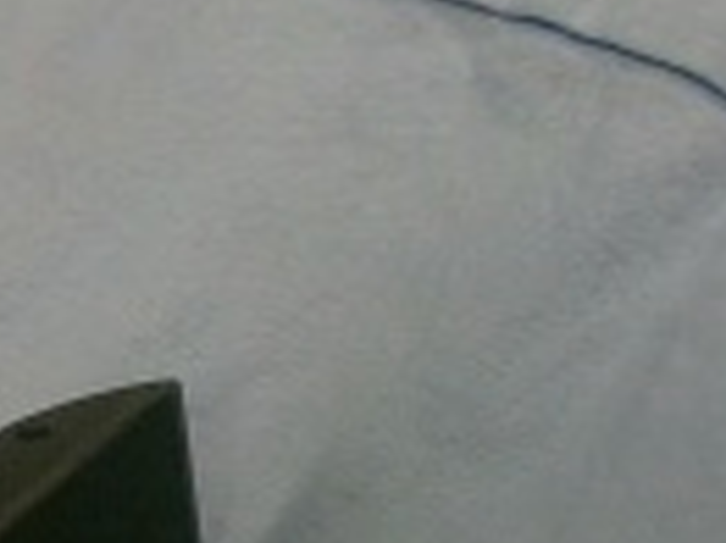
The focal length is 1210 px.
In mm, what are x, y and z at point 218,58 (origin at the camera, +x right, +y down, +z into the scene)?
(-25, -39, 240)

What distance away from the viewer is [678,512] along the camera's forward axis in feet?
0.583

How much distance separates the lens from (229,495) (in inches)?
7.71

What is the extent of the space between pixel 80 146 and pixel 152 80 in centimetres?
1.8

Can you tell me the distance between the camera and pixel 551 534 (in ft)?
0.594

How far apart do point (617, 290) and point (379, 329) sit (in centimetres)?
4.0

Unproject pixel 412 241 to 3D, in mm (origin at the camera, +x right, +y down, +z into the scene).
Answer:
(9, -5, 212)

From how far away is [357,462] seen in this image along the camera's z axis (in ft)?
0.636

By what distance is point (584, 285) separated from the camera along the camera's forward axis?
20.1 cm

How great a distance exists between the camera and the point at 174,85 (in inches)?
9.39

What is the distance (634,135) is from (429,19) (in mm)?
47

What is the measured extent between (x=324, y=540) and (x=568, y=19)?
0.345ft

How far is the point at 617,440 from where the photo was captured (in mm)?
186

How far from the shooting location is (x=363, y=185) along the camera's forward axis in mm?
219

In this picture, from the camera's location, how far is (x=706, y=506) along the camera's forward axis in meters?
0.177

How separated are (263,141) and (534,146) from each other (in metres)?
0.049

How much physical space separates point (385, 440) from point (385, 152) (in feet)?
0.180

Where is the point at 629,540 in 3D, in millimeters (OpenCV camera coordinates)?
(40, 41, 177)
